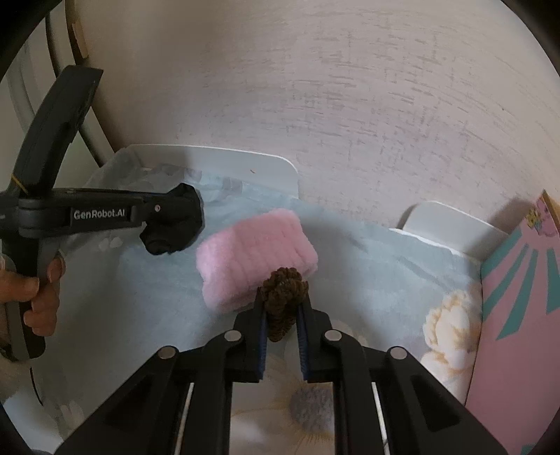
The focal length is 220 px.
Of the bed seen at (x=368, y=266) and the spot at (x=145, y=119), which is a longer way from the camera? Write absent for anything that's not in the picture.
The spot at (x=145, y=119).
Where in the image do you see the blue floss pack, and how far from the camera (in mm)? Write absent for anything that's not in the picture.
absent
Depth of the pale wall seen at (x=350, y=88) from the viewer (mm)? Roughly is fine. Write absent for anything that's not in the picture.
Approximately 102 mm.
